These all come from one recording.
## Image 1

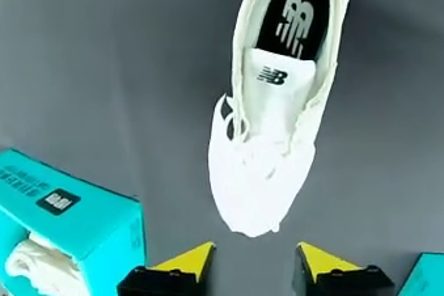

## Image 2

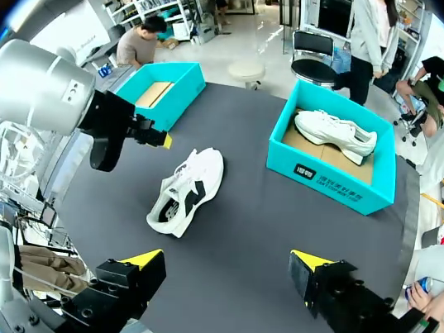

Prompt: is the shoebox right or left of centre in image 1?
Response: Left.

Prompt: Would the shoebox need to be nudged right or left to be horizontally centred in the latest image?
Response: Left.

